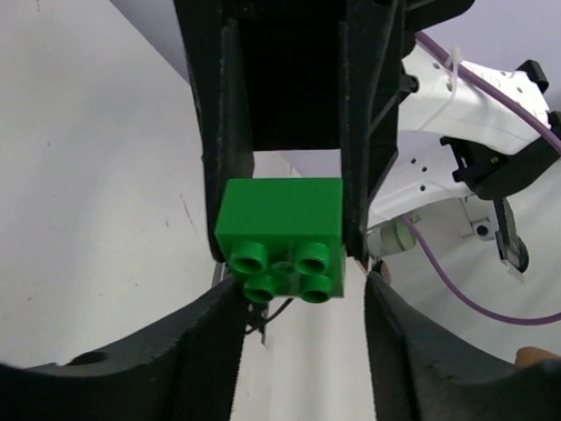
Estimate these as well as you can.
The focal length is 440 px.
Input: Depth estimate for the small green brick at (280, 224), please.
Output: It's roughly 11 cm from the lens.
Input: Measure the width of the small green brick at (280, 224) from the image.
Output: Approximately 3 cm.
